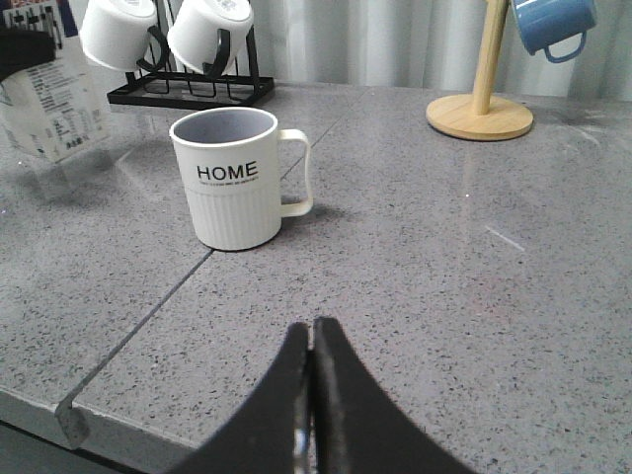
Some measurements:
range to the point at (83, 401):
282 mm
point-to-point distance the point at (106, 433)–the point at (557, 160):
479 mm
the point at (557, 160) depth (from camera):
513 mm
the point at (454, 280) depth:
357 mm
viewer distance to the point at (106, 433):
280 mm
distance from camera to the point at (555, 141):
552 mm
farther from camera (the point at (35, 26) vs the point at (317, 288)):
The point at (35, 26)
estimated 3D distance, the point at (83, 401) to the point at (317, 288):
163 mm
